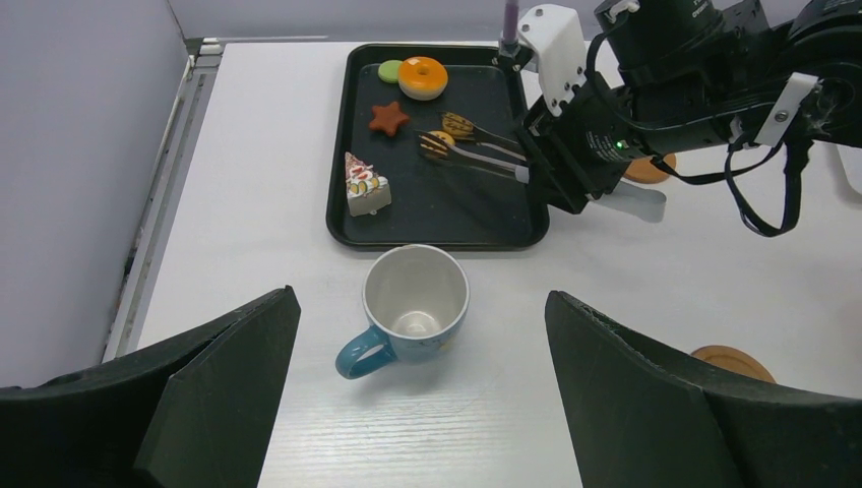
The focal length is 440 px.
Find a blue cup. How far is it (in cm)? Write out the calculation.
Location: (414, 289)
Endpoints: (391, 362), (433, 247)
Span in the image = sqrt((433 - 391)**2 + (362 - 247)**2) = 122 px
Physical span ~ 10.2 cm
Distance = focal length * physical span / span in the image = 440 * 10.2 / 122 = 36.8 cm
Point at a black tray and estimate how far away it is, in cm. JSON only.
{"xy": [458, 208], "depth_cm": 50.6}
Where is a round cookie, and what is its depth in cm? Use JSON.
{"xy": [641, 173], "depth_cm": 54.2}
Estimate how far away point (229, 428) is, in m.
0.099
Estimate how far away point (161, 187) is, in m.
0.539
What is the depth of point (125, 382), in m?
0.070
